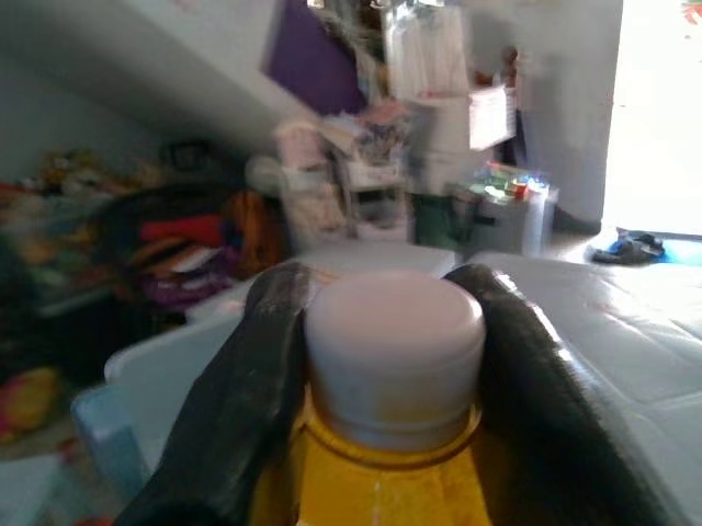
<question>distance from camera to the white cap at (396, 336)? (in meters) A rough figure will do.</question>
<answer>about 0.06 m</answer>
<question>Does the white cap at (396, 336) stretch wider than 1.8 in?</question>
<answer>no</answer>
